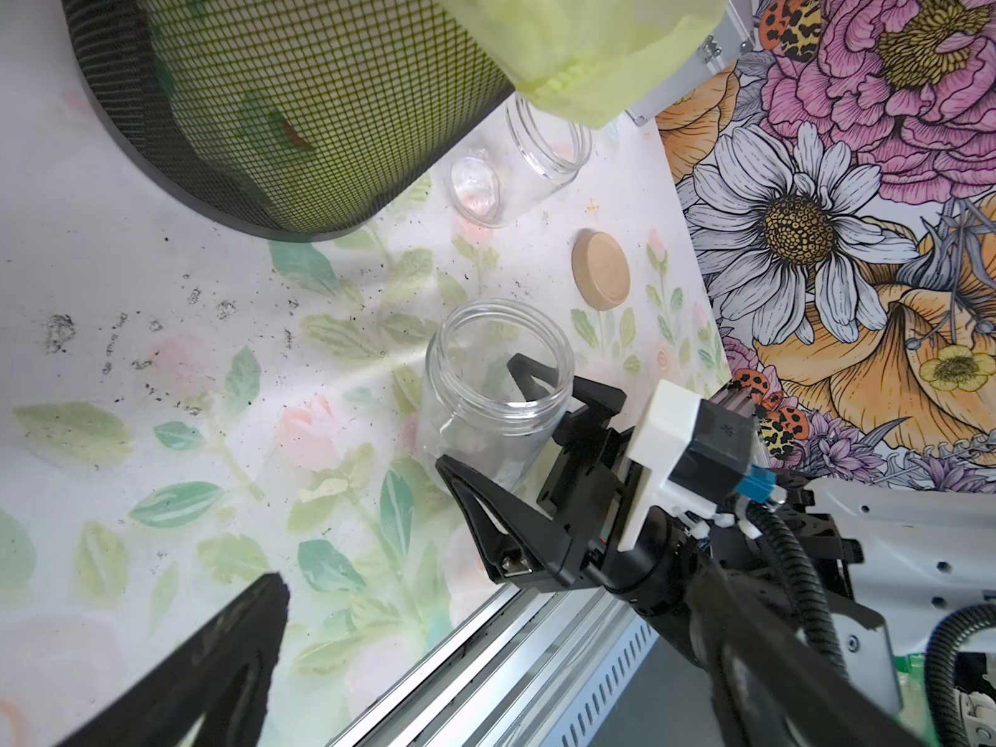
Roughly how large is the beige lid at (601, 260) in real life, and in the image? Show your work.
True size ~ 8.4 cm
Edges: (601, 232), (601, 310)
Size in pixels = 310 - 232 = 78 px
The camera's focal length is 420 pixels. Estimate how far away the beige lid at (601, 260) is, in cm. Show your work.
Depth = focal length * true size / size in pixels = 420 * 8.4 / 78 = 45.2 cm
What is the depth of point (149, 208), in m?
0.230
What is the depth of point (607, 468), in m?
0.256
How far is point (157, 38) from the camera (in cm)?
15.9
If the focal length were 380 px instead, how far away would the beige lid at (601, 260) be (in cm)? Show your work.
Depth = focal length * true size / size in pixels = 380 * 8.4 / 78 = 40.9 cm
